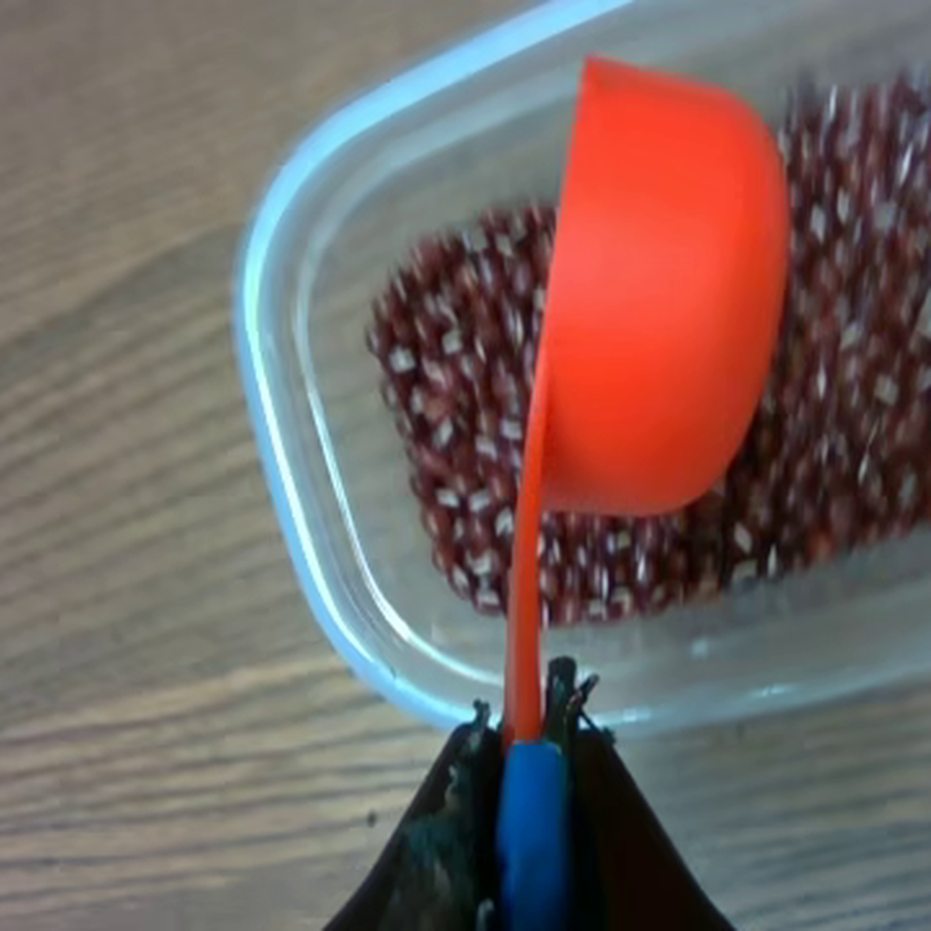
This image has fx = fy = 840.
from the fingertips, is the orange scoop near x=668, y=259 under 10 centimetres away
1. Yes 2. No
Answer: 1. Yes
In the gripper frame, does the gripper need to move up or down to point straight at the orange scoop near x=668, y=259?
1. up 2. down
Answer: 1. up
